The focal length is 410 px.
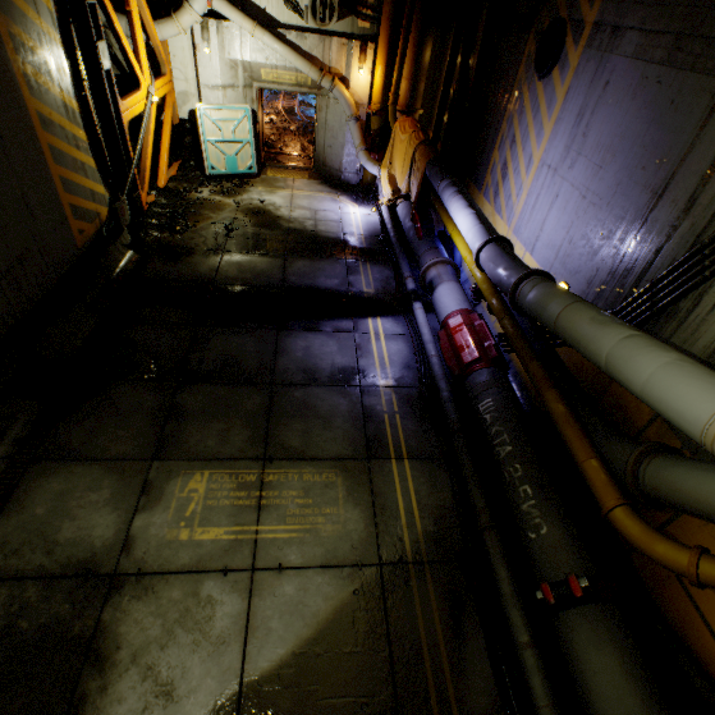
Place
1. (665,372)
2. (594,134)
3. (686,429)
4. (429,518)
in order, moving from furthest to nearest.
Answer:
(594,134) > (429,518) > (665,372) > (686,429)

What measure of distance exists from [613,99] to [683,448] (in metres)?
4.59

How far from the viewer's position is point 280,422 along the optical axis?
250 inches

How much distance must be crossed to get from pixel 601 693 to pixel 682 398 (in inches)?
112

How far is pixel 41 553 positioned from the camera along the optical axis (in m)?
4.61

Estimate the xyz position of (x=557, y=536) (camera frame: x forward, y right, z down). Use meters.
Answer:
(4.65, 2.28, 2.05)

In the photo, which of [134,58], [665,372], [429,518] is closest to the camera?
[665,372]

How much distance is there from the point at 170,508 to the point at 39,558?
137 cm

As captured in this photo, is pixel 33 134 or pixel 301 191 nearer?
pixel 33 134

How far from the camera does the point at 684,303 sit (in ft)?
14.2

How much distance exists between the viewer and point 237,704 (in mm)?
3840

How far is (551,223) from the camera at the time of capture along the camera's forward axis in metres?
6.76

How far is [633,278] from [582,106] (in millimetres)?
2966

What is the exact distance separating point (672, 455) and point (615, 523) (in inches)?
32.6

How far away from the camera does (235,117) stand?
1288 cm

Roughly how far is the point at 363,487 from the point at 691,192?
16.9ft

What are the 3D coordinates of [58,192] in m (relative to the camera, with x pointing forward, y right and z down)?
(6.92, -5.01, -2.76)

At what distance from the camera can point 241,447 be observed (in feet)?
19.5

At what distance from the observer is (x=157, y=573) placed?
460 centimetres

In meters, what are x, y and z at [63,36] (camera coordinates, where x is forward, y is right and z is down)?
(6.88, -4.90, -5.34)

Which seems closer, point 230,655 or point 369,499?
point 230,655

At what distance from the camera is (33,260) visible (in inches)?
250

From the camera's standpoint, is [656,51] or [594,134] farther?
[594,134]
